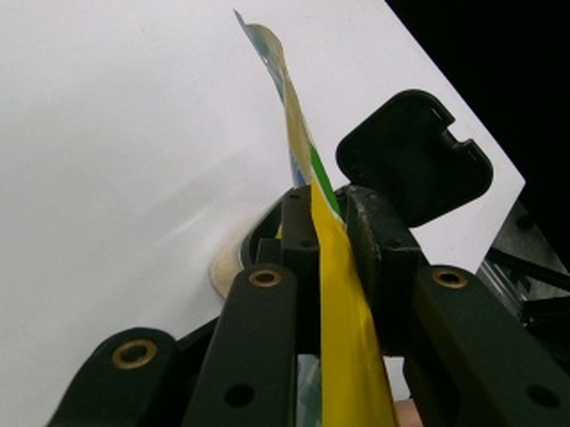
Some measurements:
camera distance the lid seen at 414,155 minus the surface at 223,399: 165 mm
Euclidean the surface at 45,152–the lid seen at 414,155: 232 mm
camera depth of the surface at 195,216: 288 mm
